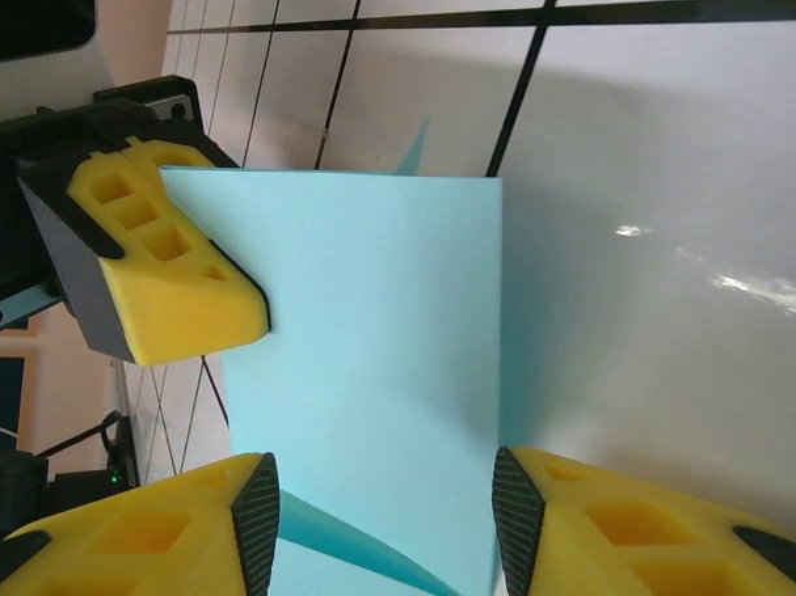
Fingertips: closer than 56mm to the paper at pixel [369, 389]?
yes
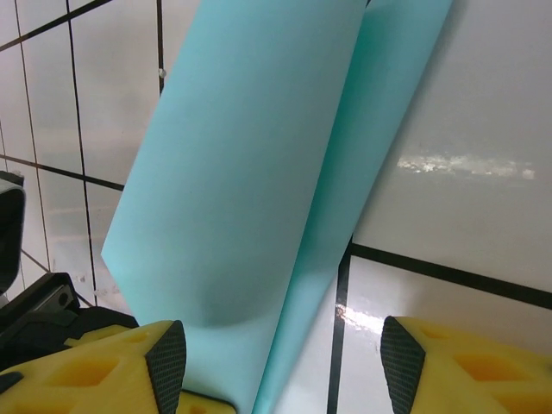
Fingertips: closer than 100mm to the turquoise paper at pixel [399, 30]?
yes
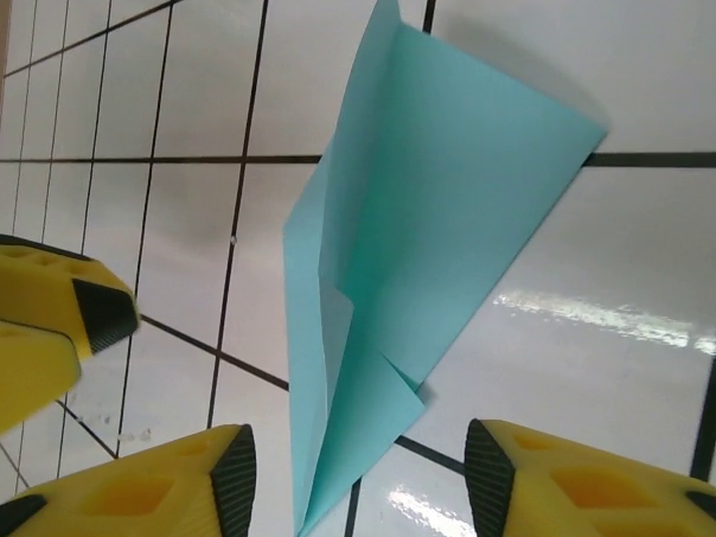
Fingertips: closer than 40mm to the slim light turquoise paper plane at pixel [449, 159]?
no
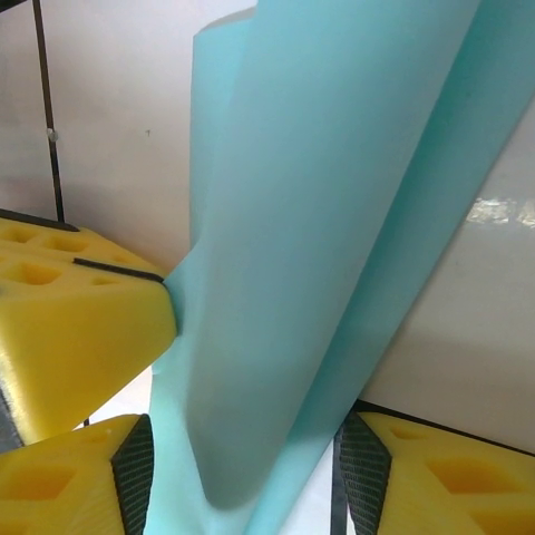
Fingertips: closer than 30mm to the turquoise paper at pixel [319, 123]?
no
